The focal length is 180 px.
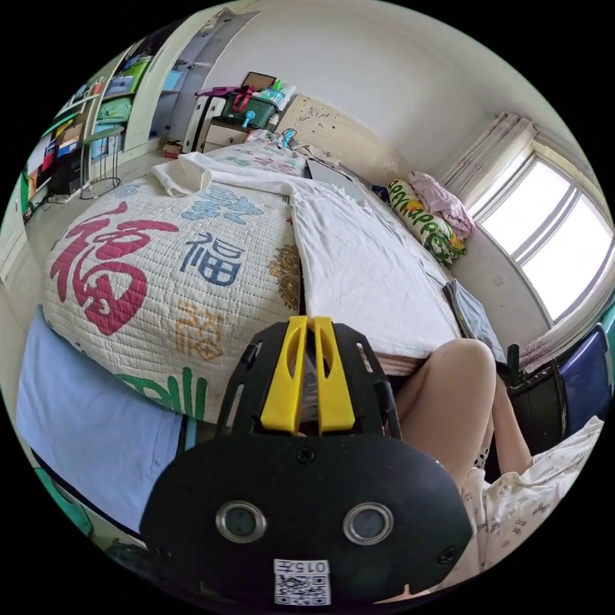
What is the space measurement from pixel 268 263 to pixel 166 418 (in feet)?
1.412

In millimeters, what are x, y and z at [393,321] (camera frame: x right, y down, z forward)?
(226, 19, 462)

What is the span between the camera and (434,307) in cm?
68.9

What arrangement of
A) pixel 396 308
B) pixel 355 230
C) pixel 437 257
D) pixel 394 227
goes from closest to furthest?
pixel 396 308
pixel 355 230
pixel 394 227
pixel 437 257

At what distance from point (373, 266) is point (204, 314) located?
0.522m

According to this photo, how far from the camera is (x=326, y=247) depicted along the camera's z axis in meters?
0.500

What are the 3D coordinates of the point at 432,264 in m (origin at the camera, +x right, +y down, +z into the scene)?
(1.155, -0.475, 1.446)

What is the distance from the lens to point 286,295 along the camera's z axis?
35.0cm

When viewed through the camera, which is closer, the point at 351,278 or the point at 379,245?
the point at 351,278

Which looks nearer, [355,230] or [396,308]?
[396,308]

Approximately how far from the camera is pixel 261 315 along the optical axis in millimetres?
309

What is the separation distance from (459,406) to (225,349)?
0.477 m

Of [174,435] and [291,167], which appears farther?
[291,167]

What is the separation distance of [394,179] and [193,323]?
3.451 meters

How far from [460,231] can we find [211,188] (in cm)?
280.1

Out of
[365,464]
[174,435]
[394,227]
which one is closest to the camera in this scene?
[365,464]

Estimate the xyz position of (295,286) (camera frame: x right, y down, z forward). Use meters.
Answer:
(-0.031, -0.058, 0.376)

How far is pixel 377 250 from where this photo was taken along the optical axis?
0.672 metres

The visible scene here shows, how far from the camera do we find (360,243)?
0.638 m

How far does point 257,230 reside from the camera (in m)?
0.434

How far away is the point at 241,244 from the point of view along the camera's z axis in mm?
378

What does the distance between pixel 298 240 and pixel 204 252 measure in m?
0.251

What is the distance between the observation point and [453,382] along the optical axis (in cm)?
32.0
